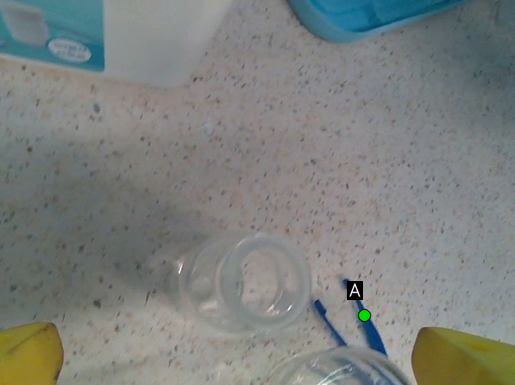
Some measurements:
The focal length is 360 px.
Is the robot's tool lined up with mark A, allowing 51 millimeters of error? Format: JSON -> {"value": false}
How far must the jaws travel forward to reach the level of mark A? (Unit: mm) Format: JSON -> {"value_mm": 99}
